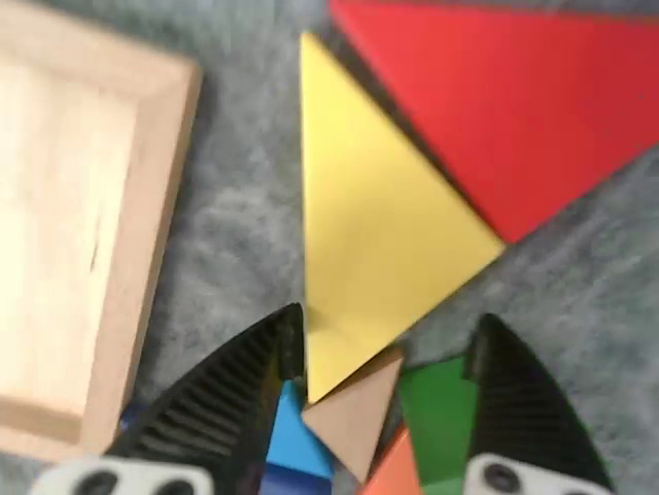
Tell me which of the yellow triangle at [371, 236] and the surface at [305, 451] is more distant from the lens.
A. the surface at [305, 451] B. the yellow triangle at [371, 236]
A. the surface at [305, 451]
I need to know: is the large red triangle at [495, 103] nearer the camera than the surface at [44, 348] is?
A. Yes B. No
A. Yes
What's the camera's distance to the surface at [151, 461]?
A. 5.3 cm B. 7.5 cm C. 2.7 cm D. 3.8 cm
B. 7.5 cm
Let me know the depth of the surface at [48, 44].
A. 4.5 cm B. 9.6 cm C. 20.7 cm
B. 9.6 cm
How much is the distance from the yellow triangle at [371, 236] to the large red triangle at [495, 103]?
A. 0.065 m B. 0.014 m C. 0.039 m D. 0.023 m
C. 0.039 m
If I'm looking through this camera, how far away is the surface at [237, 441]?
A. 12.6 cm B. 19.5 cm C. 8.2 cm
C. 8.2 cm
